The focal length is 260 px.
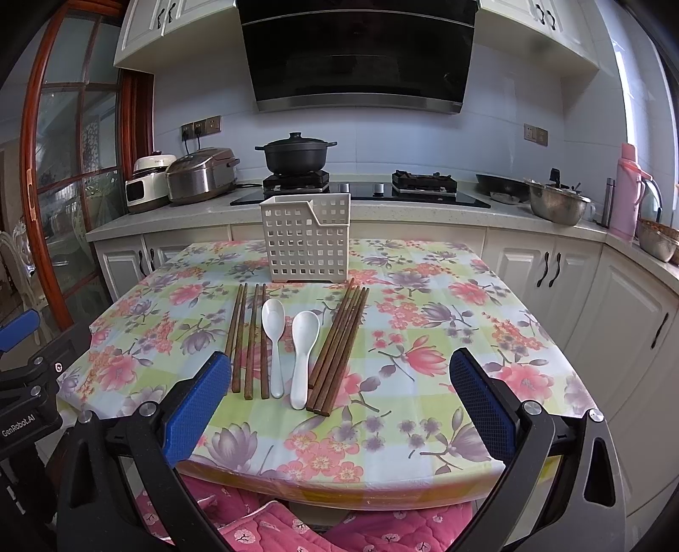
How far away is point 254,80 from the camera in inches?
32.12

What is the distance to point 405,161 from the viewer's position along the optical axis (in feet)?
3.634

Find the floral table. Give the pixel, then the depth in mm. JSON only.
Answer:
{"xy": [446, 322], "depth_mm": 354}

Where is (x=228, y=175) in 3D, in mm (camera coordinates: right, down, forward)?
(-479, -447, 980)

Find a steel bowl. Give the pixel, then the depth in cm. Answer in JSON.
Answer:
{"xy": [556, 206], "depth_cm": 57.0}

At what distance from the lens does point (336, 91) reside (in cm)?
87.8

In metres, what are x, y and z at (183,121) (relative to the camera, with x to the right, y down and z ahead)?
(-0.848, -0.859, 1.030)

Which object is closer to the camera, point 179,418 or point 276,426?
point 179,418

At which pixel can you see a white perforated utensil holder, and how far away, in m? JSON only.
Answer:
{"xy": [306, 237], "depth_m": 0.427}

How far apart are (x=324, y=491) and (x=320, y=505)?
3.3 cm

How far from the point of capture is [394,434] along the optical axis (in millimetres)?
206

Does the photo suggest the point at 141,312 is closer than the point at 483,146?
Yes

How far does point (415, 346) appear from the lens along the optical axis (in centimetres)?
31.4

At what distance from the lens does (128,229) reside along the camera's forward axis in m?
0.700

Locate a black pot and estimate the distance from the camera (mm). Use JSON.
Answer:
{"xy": [296, 154], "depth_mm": 790}

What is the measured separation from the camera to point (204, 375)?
8.6 centimetres

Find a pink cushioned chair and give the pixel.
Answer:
[304, 530]

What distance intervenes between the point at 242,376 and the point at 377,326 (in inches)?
7.40

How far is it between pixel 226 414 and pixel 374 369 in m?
0.169

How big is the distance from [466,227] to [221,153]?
3.106 feet

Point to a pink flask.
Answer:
(627, 191)

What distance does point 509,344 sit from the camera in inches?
11.79

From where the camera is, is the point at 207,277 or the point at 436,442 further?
the point at 207,277
